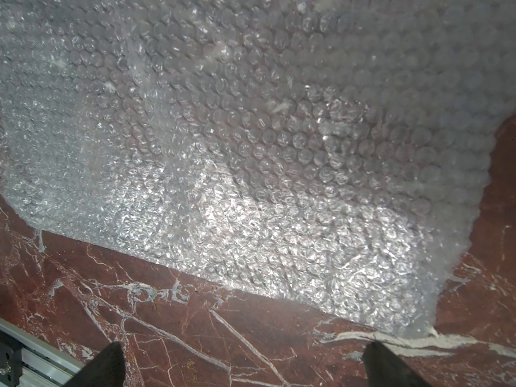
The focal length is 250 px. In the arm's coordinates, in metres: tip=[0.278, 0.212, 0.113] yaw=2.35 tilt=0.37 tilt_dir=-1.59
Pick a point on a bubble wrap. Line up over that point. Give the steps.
Bubble wrap: pixel (260, 144)
Spot straight below the gripper: (279, 256)
Error right in the image ≈ -0.016 m
Error up in the image ≈ 0.079 m
Image right, in the arm's axes = (cos(yaw), sin(yaw)) = (cos(2.35), sin(2.35)) = (-0.703, 0.711)
Image up, in the arm's axes = (-sin(yaw), cos(yaw)) = (-0.711, -0.703)
Move = error right · image right + error up · image up = -0.016 · (-0.703, 0.711) + 0.079 · (-0.711, -0.703) = (-0.045, -0.067) m
Target = tip + move = (0.278, 0.212) + (-0.045, -0.067) = (0.233, 0.145) m
Distance to move = √((-0.045)² + (-0.067)²) = 0.081 m
Already lined up (within 0.02 m)? 0.081 ≥ 0.02, so no
